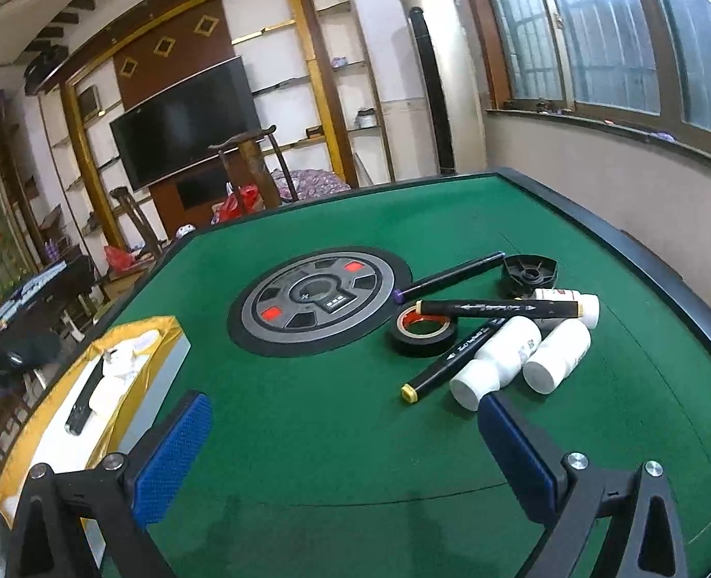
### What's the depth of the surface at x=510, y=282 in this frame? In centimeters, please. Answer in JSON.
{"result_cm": 28.7}

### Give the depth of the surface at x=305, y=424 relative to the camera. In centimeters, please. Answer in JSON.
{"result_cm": 22.0}

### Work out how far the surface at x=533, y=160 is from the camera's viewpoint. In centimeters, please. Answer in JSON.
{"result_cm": 145.2}

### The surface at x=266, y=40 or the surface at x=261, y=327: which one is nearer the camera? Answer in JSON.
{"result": "surface at x=261, y=327"}

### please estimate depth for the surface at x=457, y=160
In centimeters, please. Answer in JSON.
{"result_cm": 179.8}

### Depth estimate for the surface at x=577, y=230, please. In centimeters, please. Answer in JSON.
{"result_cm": 38.6}

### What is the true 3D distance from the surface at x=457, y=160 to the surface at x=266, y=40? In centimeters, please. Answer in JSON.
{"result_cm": 160.4}

